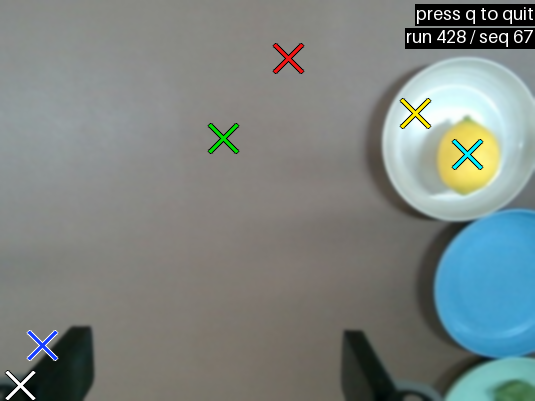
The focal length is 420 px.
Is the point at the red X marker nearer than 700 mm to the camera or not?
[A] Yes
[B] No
A
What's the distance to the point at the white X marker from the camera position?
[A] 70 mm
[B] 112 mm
B
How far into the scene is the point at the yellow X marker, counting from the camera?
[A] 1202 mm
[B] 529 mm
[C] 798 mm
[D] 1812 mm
B
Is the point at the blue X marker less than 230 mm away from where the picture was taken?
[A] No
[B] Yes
A
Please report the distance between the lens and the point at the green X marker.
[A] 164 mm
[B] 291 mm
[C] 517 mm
C
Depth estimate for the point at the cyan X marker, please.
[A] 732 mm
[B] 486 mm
B
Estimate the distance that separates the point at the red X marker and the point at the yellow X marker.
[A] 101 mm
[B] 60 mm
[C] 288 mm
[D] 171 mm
D
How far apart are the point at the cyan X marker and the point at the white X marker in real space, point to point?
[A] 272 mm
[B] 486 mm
B
